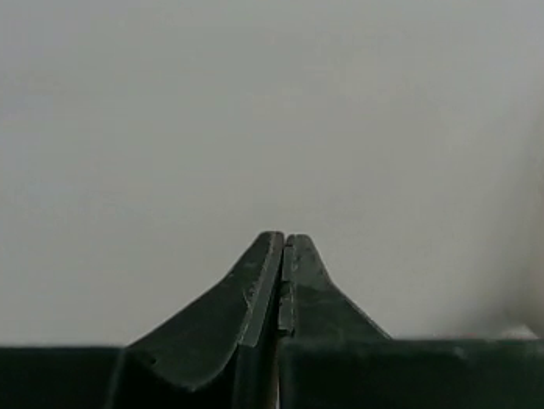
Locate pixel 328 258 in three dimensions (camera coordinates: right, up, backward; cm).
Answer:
(7.8, -7.3, -84.2)

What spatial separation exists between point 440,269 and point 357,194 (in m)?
0.274

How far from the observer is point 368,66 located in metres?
0.751

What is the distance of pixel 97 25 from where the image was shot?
1.793ft

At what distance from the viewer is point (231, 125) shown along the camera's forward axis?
26.36 inches

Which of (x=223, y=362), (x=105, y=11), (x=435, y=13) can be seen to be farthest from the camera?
(x=435, y=13)

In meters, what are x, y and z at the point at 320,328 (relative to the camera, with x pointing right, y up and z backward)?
(0.007, -0.017, -0.087)

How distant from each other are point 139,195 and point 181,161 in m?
0.056

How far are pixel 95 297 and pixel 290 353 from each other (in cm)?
65.5

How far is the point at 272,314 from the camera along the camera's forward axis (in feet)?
0.309

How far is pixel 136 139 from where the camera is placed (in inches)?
24.14

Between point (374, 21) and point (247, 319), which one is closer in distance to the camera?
point (247, 319)

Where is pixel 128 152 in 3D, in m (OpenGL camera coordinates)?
(-0.142, 0.052, -0.613)

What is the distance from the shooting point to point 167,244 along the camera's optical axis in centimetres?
68.3

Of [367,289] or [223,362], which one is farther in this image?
[367,289]

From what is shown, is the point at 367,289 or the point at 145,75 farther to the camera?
the point at 367,289

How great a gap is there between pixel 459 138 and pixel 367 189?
0.188 meters

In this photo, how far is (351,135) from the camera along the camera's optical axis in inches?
30.70

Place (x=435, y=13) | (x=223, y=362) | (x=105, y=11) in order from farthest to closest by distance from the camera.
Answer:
(x=435, y=13)
(x=105, y=11)
(x=223, y=362)

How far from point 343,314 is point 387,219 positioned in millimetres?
809

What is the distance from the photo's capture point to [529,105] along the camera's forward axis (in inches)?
38.77

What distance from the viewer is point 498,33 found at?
866 mm

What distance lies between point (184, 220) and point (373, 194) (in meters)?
0.290
